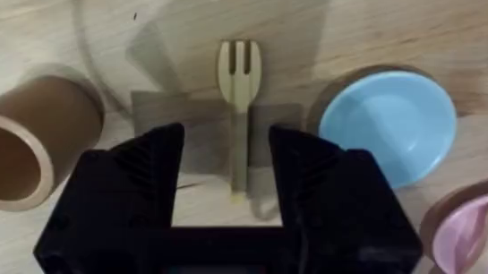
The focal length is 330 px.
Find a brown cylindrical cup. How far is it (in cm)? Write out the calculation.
Position in the image: (10, 162)
Endpoints: (2, 95), (51, 192)
Apparent size = √((51 − 2)² + (192 − 95)²) = 109 px
Actual size ≈ 5.6 cm
Distance = focal length × actual size ÷ apparent size = 330 × 5.6 ÷ 109 = 17.0 cm
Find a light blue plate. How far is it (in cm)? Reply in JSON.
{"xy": [390, 116], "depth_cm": 19.5}
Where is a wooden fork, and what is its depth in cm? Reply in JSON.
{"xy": [239, 57], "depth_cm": 18.7}
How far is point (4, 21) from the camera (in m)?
0.192
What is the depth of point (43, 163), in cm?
16.2
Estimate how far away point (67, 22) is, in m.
0.190
